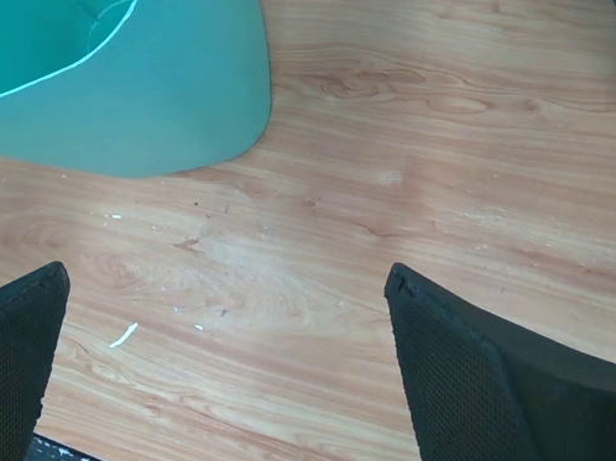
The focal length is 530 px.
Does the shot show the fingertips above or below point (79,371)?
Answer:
above
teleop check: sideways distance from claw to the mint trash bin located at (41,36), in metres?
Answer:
0.166 metres to the left
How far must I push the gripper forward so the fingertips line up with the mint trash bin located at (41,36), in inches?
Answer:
12.2 inches
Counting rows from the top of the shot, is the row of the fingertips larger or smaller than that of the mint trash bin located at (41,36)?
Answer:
larger
